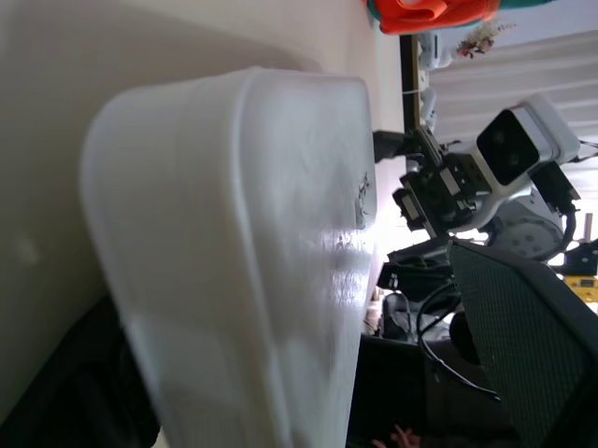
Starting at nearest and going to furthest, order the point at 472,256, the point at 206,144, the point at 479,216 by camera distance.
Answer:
the point at 206,144 → the point at 472,256 → the point at 479,216

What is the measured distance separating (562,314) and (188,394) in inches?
2.59

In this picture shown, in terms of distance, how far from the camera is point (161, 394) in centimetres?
6.6

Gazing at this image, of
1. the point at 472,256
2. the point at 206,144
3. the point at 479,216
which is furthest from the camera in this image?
the point at 479,216

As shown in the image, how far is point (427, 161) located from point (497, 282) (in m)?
0.20

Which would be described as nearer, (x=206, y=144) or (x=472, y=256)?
(x=206, y=144)

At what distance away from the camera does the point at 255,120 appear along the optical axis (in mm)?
70

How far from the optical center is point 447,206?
25.8 centimetres

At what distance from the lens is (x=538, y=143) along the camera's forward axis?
21.7 cm

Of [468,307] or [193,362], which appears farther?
[468,307]

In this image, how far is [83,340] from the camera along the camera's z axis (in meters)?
0.06

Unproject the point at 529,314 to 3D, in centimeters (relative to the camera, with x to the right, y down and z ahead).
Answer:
(4.2, 1.6, 6.7)

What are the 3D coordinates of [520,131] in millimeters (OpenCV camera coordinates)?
(135, -58, 222)

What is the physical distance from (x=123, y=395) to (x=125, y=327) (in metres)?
0.01

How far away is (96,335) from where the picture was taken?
0.205 ft

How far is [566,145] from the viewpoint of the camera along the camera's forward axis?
21.7cm

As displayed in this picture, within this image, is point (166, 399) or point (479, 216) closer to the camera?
point (166, 399)

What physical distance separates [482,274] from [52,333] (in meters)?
0.09

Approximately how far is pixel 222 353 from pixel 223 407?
0.037 ft

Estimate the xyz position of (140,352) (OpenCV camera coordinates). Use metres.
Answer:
(-0.028, 0.023, 0.065)

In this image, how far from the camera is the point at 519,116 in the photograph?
22.2 centimetres

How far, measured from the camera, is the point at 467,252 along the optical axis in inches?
3.54

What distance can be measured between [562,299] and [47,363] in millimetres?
89
